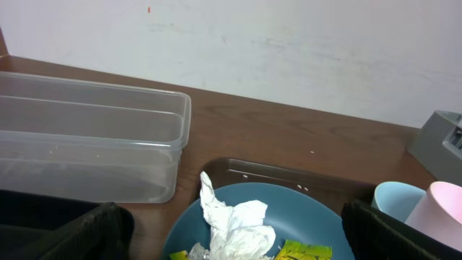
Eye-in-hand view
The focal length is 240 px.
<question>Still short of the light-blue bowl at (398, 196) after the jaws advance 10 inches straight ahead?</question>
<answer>No.</answer>
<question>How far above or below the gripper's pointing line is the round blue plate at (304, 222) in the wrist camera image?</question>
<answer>Down: 5.5 inches.</answer>
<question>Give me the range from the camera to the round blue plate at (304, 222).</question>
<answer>About 10.5 inches.</answer>
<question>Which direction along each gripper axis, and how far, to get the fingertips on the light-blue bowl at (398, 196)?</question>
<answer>Right: 9.2 inches, down: 6.1 inches and forward: 7.2 inches.</answer>
